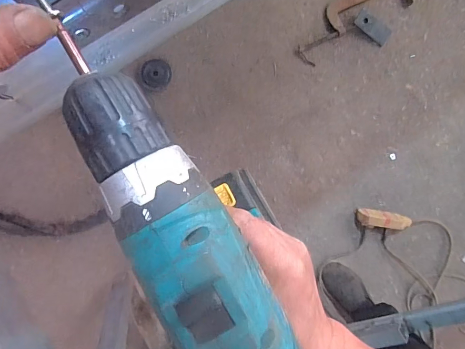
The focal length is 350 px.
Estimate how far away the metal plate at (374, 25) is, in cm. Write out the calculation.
Endpoints: (356, 15), (388, 39)
Physical size ≈ 13.2 cm
Size in pixels = √((388 − 356)² + (39 − 15)²) = 40 px
Distance from the camera = focal length × physical size / size in pixels = 350 × 13.2 / 40 = 115.5 cm
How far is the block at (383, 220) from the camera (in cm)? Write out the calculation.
Endpoints: (355, 216), (412, 223)
Physical size ≈ 18.2 cm
Size in pixels = √((412 − 355)² + (223 − 216)²) = 57 px
Distance from the camera = focal length × physical size / size in pixels = 350 × 18.2 / 57 = 111.8 cm
